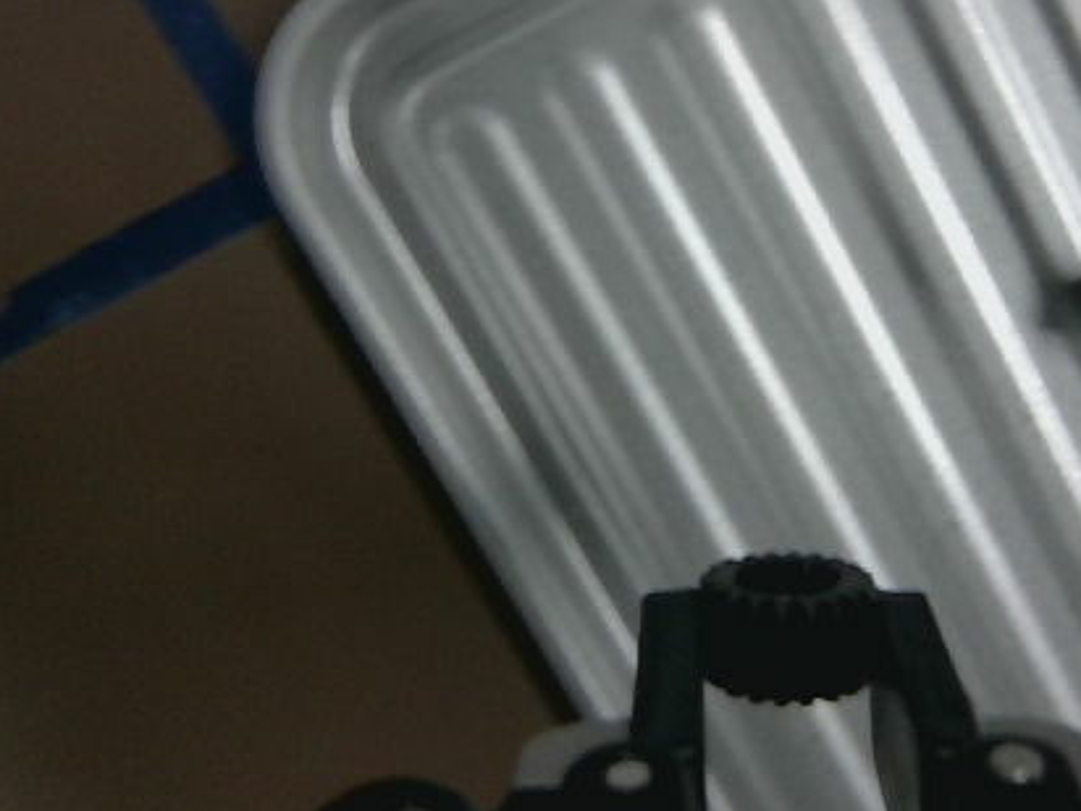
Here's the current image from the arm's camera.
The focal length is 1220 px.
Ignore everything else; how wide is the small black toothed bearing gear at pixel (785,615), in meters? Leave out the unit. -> 0.021
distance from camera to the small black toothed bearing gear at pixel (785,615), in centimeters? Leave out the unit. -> 14.5
